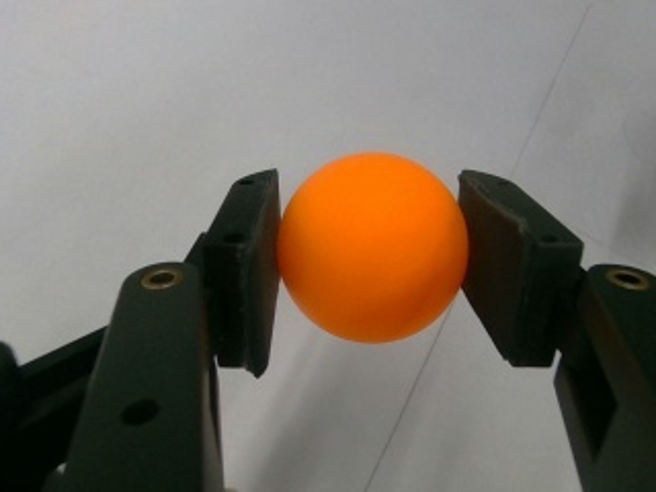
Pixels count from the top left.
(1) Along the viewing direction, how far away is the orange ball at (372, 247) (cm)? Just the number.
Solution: 8.2
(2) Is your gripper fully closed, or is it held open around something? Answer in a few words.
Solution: Held open around an object.
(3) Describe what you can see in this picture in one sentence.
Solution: A smooth orange ball is held between the two dark jaws of a gripper, above a pale surface with a thin line running across it.
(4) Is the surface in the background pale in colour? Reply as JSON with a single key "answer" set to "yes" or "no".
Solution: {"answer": "yes"}
